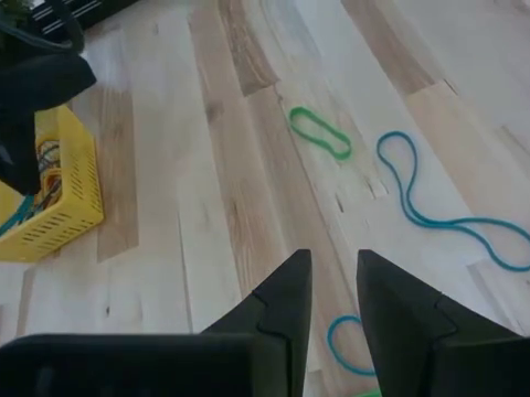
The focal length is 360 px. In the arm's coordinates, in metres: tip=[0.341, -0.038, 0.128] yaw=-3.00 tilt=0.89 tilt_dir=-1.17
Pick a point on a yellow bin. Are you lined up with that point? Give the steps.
Yellow bin: pixel (54, 226)
Spot straight below the gripper: (383, 331)
Error right in the image ≈ -0.277 m
Error up in the image ≈ 0.094 m
Image right, in the arm's axes = (cos(yaw), sin(yaw)) = (cos(-3.00), sin(-3.00)) = (-0.990, -0.141)
Image up, in the arm's axes = (-sin(yaw), cos(yaw)) = (0.141, -0.990)
Move = error right * image right + error up * image up = -0.277 * (-0.990, -0.141) + 0.094 * (0.141, -0.990) = (0.287, -0.054) m
Target = tip + move = (0.341, -0.038) + (0.287, -0.054) = (0.628, -0.092) m
Distance to move = sqrt(0.287^2 + (-0.054)^2) = 0.292 m
Lined up (within 0.02 m)? 0.292 >= 0.02, so no
